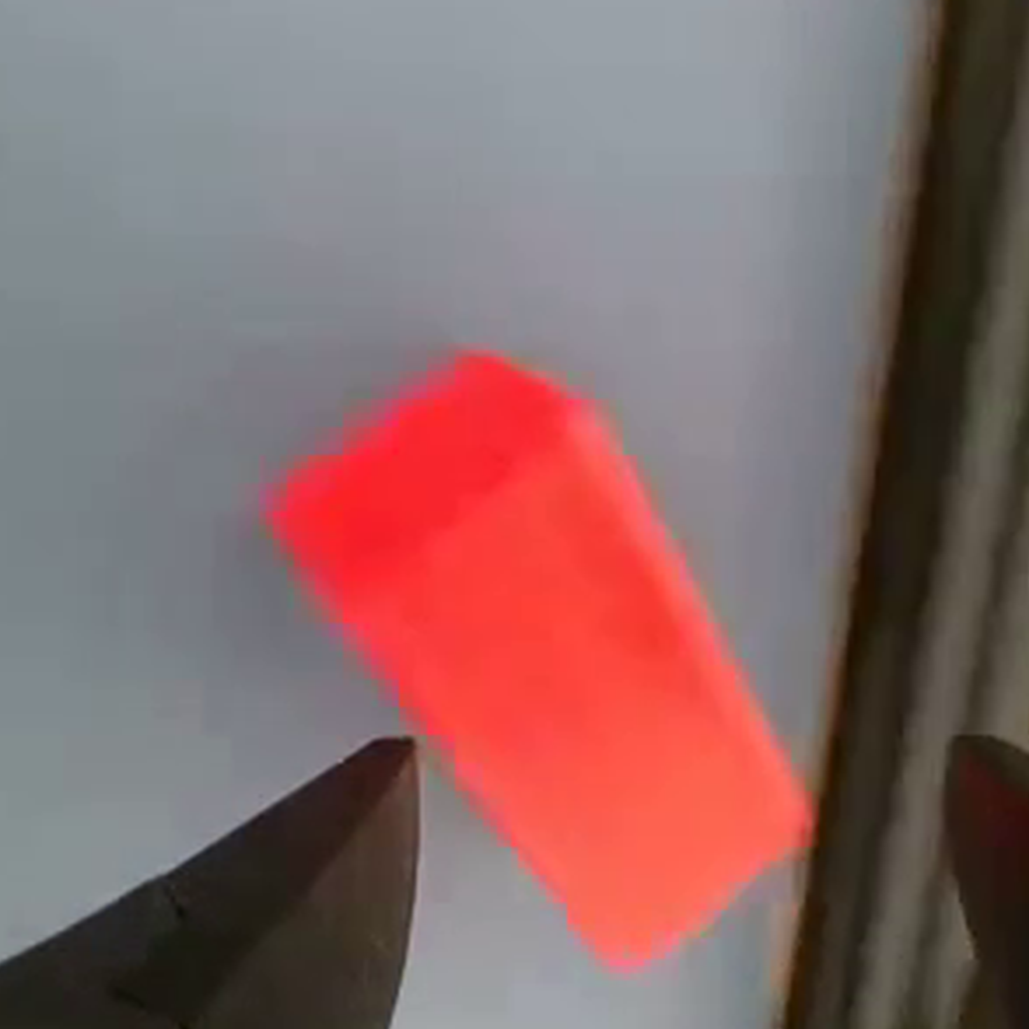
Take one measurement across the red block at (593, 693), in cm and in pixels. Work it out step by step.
Real span ≈ 6.3 cm
Edge pixels: (385, 407), (737, 891)
Span in pixels = √((737 − 385)² + (891 − 407)²) = 598 px
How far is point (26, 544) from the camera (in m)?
0.103
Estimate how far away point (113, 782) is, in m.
0.114
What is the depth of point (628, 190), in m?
0.116
